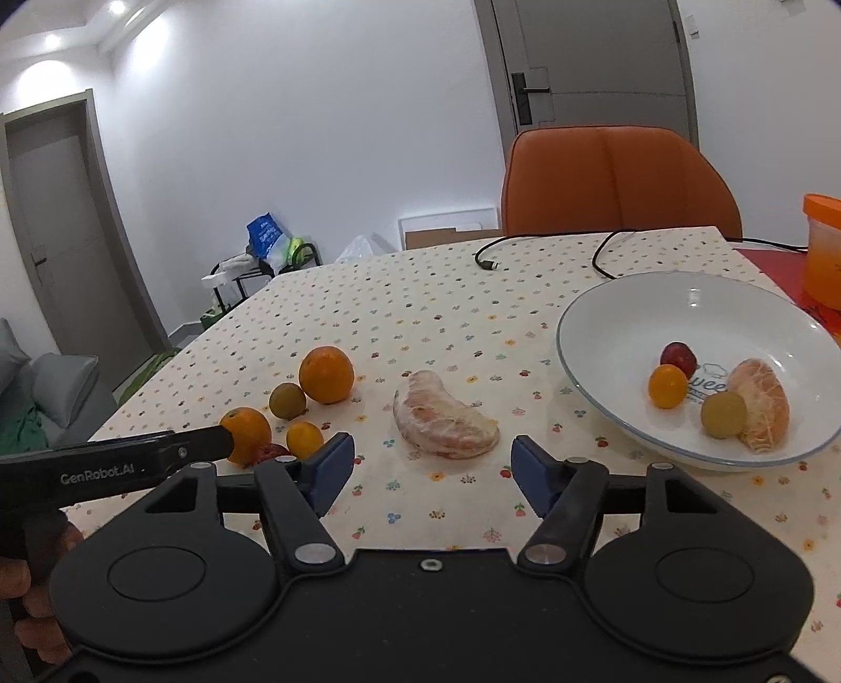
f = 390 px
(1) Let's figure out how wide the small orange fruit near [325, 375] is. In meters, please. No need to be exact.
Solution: Width-wise, the small orange fruit near [325, 375] comes in at 0.04 meters.
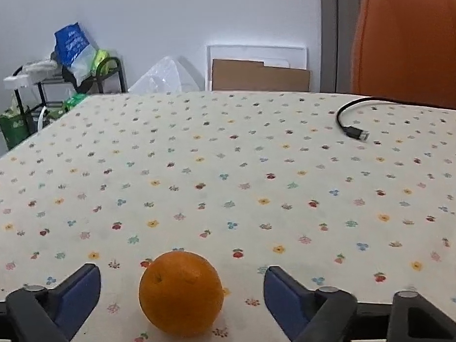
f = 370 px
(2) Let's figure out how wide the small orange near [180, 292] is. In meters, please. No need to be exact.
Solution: Width-wise, the small orange near [180, 292] comes in at 0.04 meters.
